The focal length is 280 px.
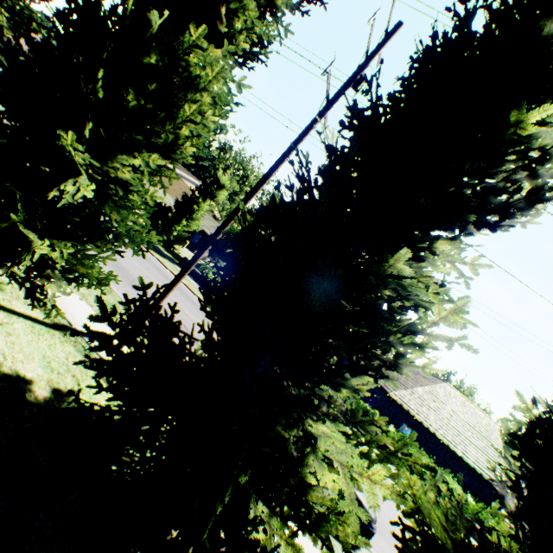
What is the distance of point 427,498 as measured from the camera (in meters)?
4.64

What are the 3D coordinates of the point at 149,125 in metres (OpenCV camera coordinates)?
(-2.45, -2.92, 5.36)

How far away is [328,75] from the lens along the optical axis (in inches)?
270

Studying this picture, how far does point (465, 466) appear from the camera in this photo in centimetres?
2134

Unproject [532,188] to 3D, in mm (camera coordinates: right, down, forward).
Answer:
(3353, -1148, 3619)

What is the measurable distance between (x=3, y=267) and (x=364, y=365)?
742cm

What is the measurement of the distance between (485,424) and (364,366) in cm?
3009

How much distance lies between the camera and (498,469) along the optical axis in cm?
2200

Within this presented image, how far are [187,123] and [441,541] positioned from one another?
7.96m

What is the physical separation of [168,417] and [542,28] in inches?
269

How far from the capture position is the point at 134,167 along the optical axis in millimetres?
6035

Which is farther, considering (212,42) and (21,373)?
(212,42)

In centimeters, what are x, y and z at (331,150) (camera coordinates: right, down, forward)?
(75, -172, 378)

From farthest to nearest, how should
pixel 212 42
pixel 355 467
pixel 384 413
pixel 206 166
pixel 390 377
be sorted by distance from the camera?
pixel 206 166 → pixel 384 413 → pixel 212 42 → pixel 390 377 → pixel 355 467

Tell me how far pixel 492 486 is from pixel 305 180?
28112mm

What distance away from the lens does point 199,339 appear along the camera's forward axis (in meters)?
12.7

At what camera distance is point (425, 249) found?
3.44 meters

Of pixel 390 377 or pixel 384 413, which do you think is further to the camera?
pixel 384 413

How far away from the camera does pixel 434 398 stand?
2445 cm

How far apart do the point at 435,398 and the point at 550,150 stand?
1057 inches

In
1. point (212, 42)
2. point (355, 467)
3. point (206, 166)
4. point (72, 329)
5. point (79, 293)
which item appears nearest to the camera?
point (355, 467)

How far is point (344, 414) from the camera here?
12.2 feet

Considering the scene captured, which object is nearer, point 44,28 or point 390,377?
point 390,377
